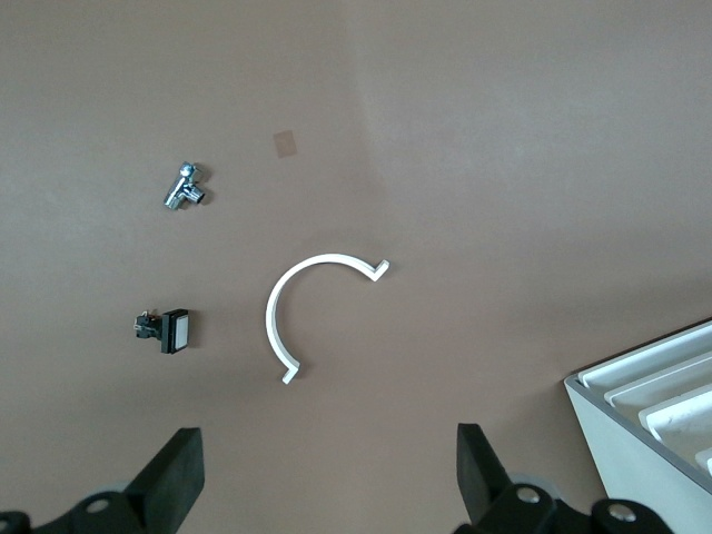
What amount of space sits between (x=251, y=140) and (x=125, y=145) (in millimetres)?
156

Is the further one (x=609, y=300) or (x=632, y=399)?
(x=609, y=300)

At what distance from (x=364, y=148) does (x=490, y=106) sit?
162mm

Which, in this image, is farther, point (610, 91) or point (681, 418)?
point (610, 91)

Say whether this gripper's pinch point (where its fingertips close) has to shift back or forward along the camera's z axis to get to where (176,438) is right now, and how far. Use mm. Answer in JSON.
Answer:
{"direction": "back", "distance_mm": 24}

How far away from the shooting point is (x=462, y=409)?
573mm

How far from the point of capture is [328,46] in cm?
51.4

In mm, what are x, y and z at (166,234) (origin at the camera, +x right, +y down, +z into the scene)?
(-242, -47, 539)

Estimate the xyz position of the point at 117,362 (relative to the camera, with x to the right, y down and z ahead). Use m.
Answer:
(-0.316, 0.118, 0.558)

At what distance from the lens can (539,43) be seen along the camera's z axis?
1.697ft

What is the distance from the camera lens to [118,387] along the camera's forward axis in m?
0.563

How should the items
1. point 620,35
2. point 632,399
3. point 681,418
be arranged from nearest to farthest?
1. point 681,418
2. point 632,399
3. point 620,35

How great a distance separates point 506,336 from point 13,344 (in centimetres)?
64.0

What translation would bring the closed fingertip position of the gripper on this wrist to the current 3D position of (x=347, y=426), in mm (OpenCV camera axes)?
(-5, 144, 409)

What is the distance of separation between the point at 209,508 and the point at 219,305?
28.5 cm

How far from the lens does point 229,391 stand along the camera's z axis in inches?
22.24

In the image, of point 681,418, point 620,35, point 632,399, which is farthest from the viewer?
point 620,35

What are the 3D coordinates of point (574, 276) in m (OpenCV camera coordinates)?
(0.277, 0.006, 0.552)

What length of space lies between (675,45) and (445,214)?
1.125 feet

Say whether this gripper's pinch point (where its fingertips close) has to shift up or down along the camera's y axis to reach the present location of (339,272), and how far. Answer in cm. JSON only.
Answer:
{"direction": "up", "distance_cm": 6.2}

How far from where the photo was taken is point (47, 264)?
0.542 m

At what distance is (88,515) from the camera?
0.100m

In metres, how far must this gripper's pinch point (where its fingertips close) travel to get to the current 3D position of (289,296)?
0.395

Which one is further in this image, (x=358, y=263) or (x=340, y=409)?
(x=340, y=409)

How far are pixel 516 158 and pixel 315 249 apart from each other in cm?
27.5

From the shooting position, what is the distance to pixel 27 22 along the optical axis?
0.506 meters

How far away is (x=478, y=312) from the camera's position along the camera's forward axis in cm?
55.7
